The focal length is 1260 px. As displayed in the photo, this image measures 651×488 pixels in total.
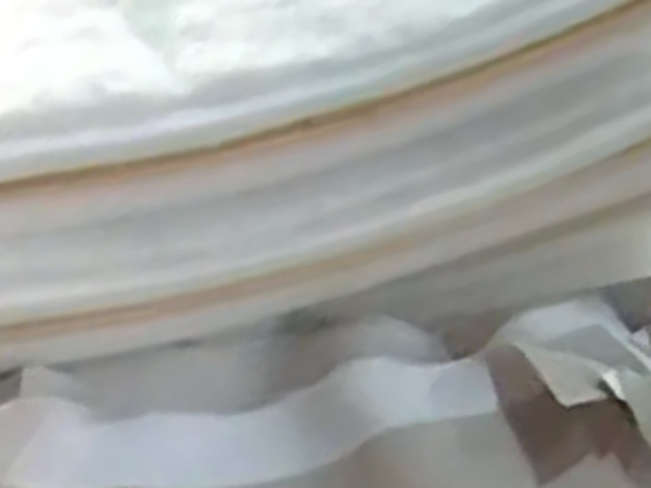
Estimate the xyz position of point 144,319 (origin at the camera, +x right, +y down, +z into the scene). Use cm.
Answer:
(-9.0, 3.7, 62.1)

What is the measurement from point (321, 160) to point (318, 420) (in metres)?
0.133

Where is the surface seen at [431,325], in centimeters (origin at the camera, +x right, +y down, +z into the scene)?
(5.9, 4.6, 71.0)

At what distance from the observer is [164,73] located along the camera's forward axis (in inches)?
24.42

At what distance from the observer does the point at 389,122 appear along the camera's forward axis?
0.646 m

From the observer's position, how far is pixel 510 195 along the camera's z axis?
27.28 inches

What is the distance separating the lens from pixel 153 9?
0.653 m

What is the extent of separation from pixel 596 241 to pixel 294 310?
0.606 feet

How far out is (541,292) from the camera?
72.8cm

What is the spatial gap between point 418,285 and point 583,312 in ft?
0.292

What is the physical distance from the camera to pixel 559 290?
0.730m

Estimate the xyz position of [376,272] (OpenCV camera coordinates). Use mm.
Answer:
(26, 15, 673)

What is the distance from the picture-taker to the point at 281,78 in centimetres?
63.2

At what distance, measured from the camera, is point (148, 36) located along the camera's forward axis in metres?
0.641

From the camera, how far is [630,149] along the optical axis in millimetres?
692

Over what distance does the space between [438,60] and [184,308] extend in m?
0.180

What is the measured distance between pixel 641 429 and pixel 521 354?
65 millimetres
